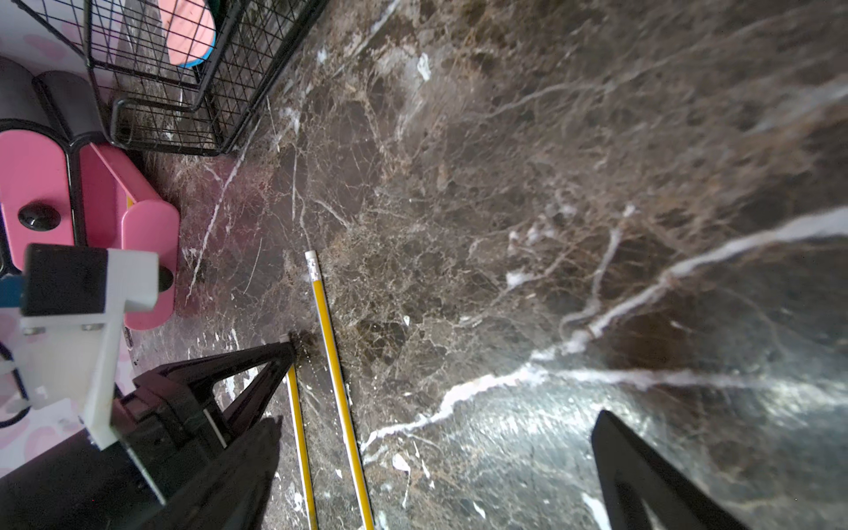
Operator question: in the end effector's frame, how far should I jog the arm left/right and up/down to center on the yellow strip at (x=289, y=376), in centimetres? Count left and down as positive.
(+11.4, +10.0)
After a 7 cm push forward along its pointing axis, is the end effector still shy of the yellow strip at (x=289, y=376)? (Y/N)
Y
